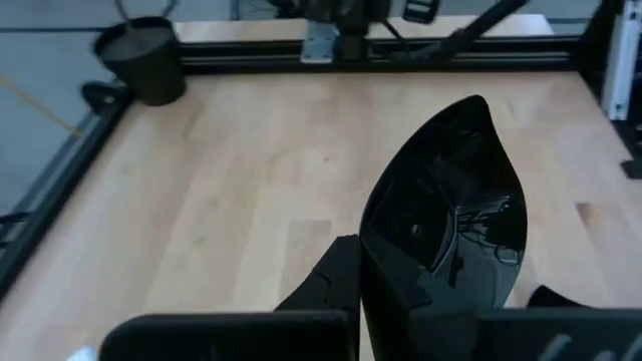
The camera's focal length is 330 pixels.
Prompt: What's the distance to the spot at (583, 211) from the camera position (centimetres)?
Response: ~36.9 cm

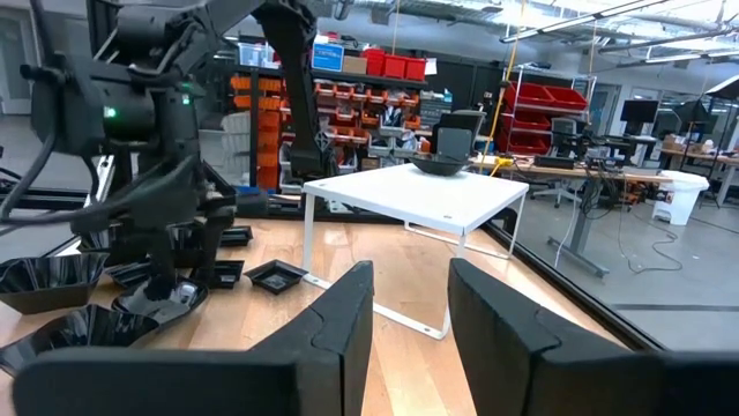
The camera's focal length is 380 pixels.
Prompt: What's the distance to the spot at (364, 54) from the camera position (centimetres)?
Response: ~212.9 cm

